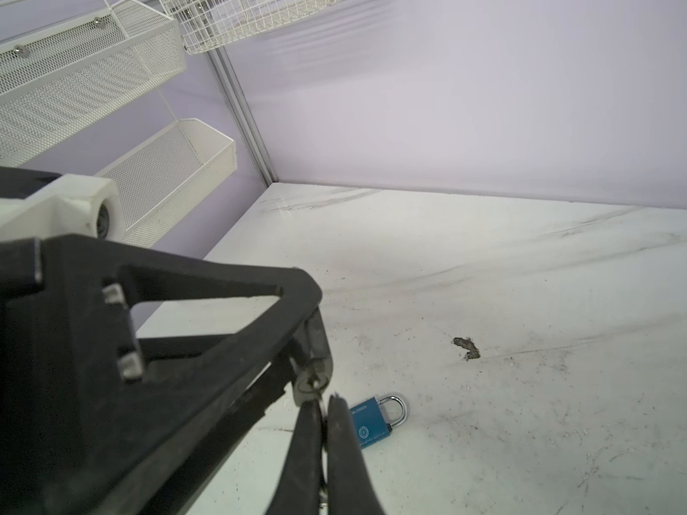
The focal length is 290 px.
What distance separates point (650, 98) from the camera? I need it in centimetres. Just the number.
36.8
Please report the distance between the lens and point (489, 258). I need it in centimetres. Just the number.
43.1
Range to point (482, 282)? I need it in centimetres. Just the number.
40.8
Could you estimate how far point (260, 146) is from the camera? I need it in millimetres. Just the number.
721
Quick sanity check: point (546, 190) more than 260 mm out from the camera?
Yep
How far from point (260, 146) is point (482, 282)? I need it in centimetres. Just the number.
58.9
